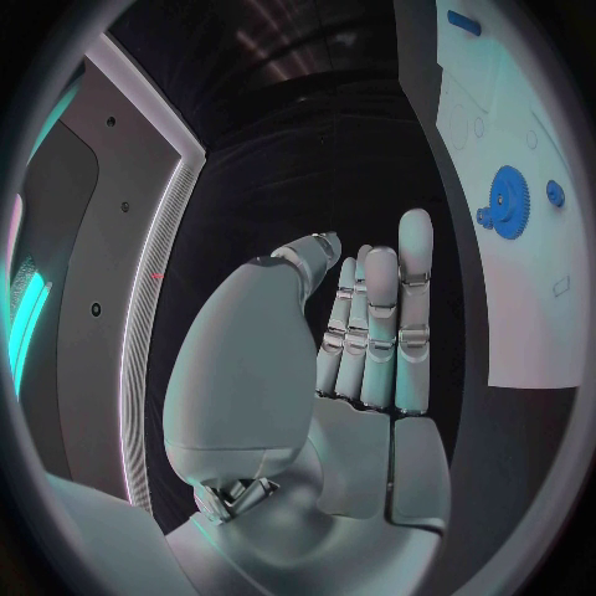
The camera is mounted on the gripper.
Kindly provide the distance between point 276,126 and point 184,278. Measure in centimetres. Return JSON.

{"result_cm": 103.8}

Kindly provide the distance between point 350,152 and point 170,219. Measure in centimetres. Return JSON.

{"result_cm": 138.6}

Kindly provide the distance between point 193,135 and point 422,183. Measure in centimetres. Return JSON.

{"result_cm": 186.4}

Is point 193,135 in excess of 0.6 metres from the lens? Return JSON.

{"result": true}

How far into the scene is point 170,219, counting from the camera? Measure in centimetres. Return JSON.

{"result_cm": 109.8}

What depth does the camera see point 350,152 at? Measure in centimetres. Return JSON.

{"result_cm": 67.0}

